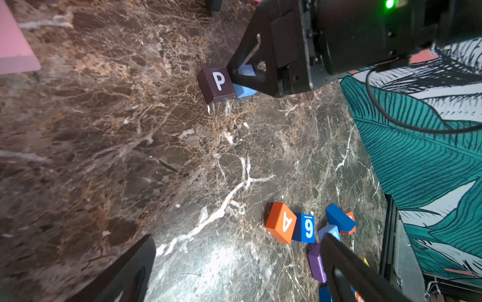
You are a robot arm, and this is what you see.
<question>Exercise: find the lateral displacement from the fingertips to the block at column 282, row 222.
A: 5 centimetres left
B: 5 centimetres right</question>
<answer>B: 5 centimetres right</answer>
<question>How far should the end effector advance along its axis to be level with the block at column 282, row 222?
A: 7 centimetres
B: 14 centimetres
C: 28 centimetres</question>
<answer>A: 7 centimetres</answer>
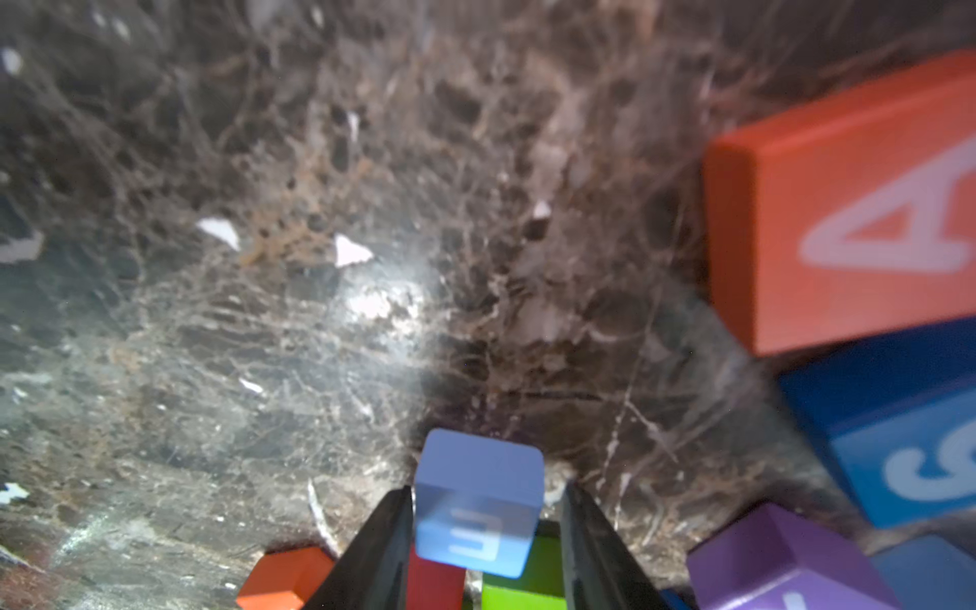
<question>Exercise: find the lateral displacement from the fingertips to the cube at column 855, row 227.
A: 5 centimetres left
B: 5 centimetres right</question>
<answer>B: 5 centimetres right</answer>
